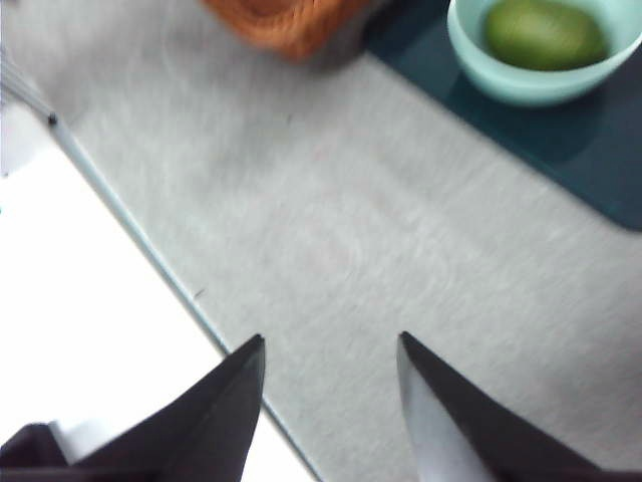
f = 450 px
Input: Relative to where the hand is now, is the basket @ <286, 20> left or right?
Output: Left.
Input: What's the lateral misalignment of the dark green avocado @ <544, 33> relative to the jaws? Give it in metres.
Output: Right by 0.136 metres.
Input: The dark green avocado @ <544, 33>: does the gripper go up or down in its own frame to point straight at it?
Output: Up.
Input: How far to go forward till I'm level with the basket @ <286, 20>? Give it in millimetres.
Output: 254 millimetres.
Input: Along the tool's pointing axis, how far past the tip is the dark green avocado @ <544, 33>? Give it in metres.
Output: 0.211 metres.
